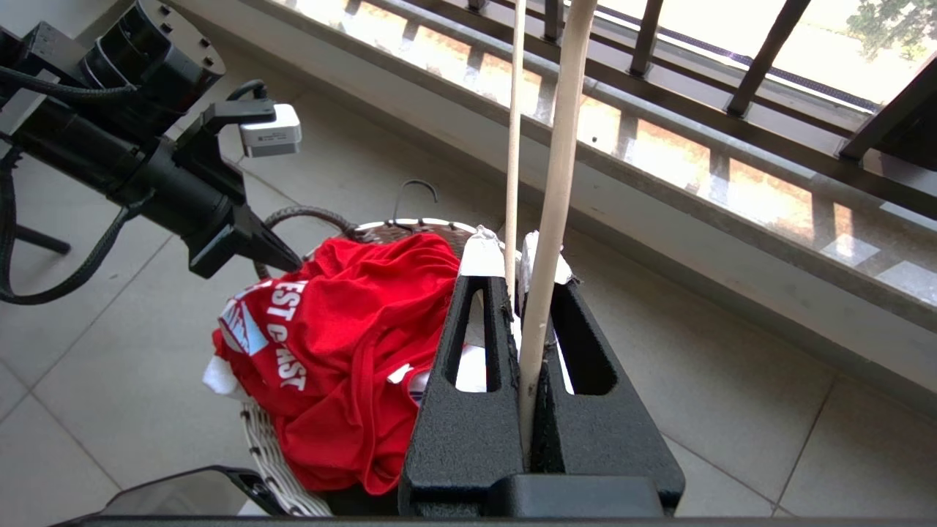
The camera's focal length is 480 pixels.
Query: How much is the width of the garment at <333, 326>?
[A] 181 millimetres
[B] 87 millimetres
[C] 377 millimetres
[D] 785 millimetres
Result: A
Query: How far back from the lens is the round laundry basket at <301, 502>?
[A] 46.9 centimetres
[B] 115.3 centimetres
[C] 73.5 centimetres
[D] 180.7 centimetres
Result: A
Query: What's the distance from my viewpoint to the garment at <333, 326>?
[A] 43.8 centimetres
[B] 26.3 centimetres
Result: A
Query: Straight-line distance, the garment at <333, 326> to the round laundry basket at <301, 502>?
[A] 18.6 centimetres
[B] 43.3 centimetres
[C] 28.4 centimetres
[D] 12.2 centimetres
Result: A
